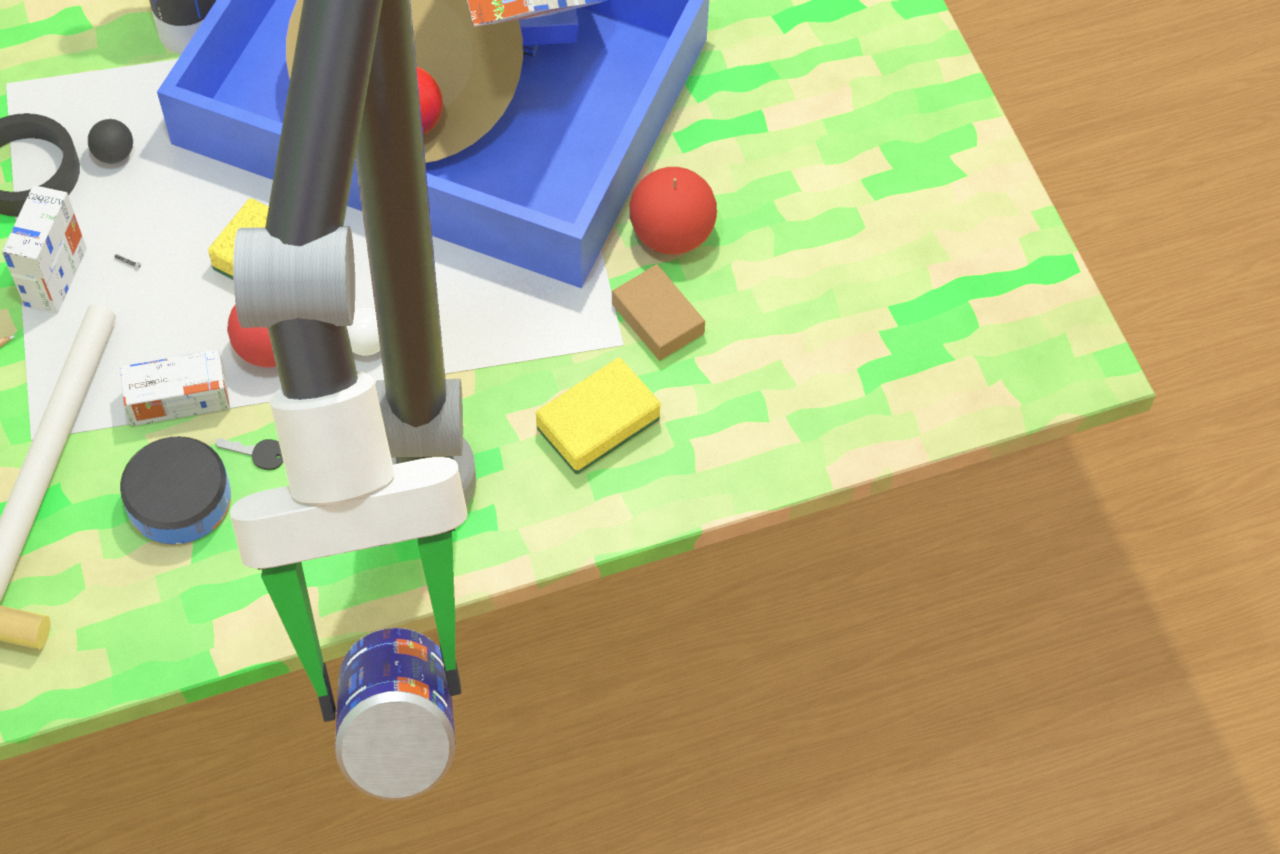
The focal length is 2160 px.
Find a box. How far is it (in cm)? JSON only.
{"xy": [658, 312], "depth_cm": 183.1}
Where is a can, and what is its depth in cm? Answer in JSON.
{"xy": [175, 490], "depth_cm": 172.5}
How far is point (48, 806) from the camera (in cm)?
233.6
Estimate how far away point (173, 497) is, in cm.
172.2
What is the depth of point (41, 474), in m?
1.743
